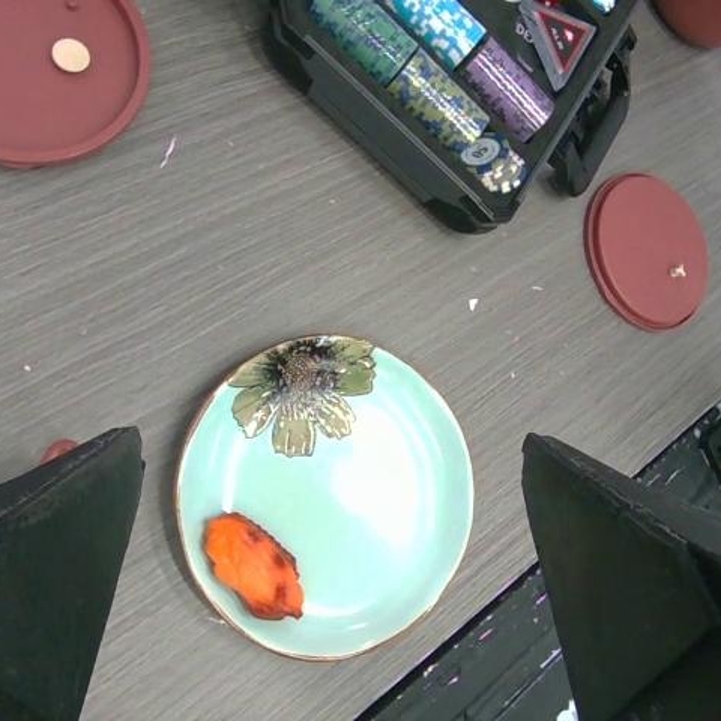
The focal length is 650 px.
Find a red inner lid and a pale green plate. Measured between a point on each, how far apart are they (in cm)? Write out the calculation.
Red inner lid: pixel (24, 113), depth ≈ 37.3 cm
Pale green plate: pixel (347, 473), depth ≈ 42.5 cm
Gap across the image ≈ 28.7 cm
Depth gap = 42.5 − 37.3 = 5.2 cm
Distance = √(gap across the image² + depth gap²) = √(28.7² + 5.2²) = 29.2 cm
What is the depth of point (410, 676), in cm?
43.2
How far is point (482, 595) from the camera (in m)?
0.461
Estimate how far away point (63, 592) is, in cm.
10.7
